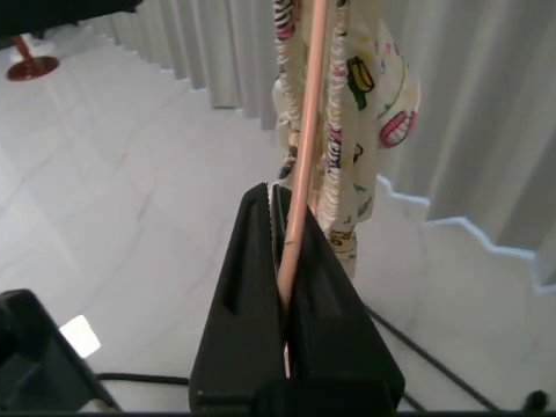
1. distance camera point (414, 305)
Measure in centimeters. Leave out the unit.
128.1
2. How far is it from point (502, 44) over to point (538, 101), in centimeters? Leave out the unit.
18.6
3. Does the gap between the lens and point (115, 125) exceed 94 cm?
yep
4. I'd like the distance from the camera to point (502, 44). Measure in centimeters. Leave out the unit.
106.7
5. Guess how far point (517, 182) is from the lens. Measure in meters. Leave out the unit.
1.244
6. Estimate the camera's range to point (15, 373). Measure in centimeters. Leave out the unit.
39.3
